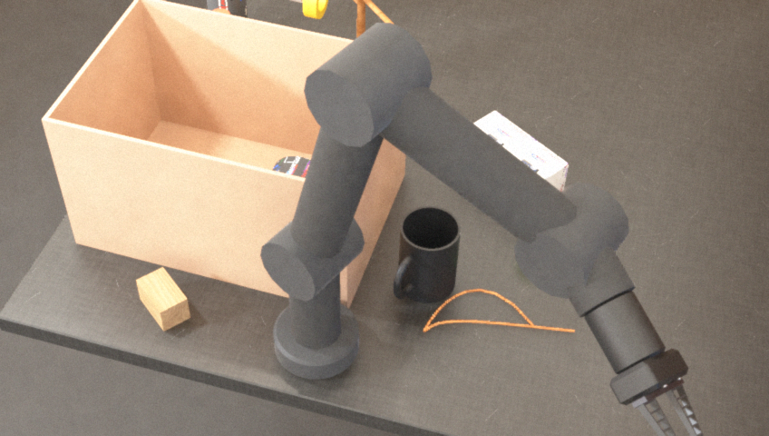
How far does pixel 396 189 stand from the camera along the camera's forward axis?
4.999 ft

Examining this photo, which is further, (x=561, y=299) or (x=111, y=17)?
(x=111, y=17)

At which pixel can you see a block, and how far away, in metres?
[163,299], 1.349 metres

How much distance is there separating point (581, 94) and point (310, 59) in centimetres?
46.6

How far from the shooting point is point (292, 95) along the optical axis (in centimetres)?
150.7

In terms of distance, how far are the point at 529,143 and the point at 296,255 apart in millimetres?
466

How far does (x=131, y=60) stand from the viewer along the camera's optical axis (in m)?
1.480

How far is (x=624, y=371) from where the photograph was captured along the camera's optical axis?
3.384 ft

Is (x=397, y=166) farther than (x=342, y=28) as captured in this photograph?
No

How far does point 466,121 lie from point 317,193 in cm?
17.6

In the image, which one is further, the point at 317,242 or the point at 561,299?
the point at 561,299

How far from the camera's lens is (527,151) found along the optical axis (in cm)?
149.0

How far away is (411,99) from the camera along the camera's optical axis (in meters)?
0.970

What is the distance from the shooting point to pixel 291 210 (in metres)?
1.279

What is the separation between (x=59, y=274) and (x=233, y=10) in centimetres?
50.0

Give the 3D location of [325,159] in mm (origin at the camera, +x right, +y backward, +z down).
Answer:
(-57, -1045, -56)

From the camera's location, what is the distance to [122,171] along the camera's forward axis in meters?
1.321

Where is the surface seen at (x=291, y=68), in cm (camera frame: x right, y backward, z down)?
(-12.5, -147.1, -20.0)
